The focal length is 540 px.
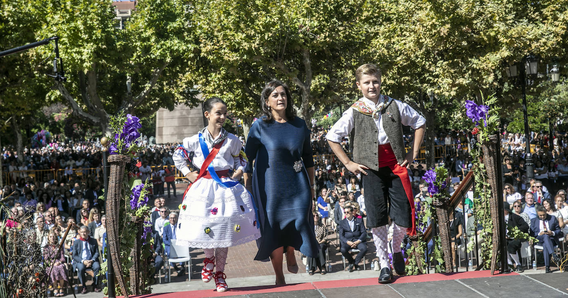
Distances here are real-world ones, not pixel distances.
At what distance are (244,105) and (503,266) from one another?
816 inches

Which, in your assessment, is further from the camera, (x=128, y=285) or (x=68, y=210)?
(x=68, y=210)

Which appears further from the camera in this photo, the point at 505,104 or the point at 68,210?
the point at 505,104

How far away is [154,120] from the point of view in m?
67.4

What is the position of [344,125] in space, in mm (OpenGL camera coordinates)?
(537, 204, -4723)

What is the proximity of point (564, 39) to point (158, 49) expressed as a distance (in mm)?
14837

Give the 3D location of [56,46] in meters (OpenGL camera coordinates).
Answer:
(-6.08, 2.73, -14.33)

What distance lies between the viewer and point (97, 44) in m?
19.6

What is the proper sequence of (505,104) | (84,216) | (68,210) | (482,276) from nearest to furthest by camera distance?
(482,276) → (84,216) → (68,210) → (505,104)

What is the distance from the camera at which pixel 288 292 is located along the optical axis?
4.40 metres

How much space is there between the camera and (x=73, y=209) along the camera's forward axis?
17.1 m

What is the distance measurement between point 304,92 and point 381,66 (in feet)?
11.3

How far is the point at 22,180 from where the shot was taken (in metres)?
21.5

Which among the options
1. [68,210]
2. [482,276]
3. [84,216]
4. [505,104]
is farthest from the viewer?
[505,104]

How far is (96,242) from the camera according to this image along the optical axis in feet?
36.9

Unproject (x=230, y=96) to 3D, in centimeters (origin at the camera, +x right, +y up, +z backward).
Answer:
(-237, 234, -2392)

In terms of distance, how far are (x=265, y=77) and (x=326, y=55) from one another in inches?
125

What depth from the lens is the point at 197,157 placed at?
4.87 metres

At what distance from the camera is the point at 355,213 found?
38.7 feet

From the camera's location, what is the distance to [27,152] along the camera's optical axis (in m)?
45.2

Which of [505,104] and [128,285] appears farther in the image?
[505,104]

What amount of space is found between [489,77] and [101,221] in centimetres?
1250

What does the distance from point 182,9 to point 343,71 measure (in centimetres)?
750
